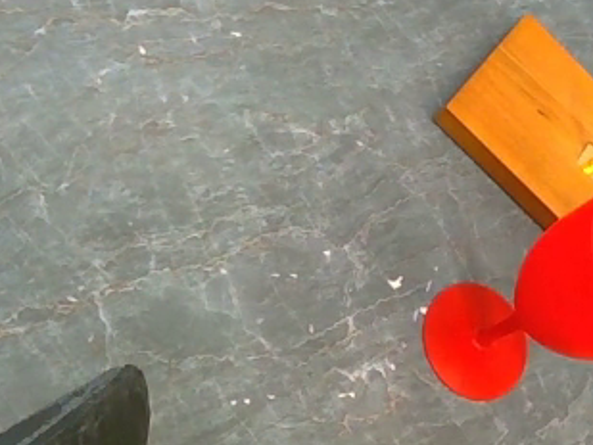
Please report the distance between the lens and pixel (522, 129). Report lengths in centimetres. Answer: Roughly 54.8 centimetres from the viewpoint.
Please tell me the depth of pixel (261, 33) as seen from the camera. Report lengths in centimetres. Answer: Depth: 52.6 centimetres.
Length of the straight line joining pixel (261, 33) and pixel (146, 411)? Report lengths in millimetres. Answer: Best guess: 404 millimetres.
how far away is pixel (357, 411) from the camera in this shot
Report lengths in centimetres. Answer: Around 45.9 centimetres.
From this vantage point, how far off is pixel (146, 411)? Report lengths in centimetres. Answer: Pixel (146, 411) sits about 15.1 centimetres away.
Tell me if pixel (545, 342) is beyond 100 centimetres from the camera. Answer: No.
